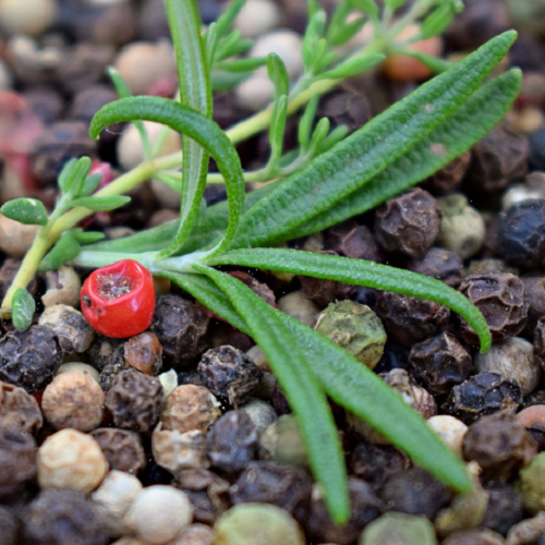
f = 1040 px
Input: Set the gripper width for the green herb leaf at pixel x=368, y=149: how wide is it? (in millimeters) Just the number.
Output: 3
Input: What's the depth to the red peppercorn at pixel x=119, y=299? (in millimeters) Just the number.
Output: 72
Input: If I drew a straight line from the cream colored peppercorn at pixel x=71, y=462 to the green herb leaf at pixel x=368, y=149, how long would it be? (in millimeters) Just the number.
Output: 31
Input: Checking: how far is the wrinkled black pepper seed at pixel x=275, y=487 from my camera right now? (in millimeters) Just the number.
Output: 66
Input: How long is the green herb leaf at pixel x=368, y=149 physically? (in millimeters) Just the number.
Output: 26
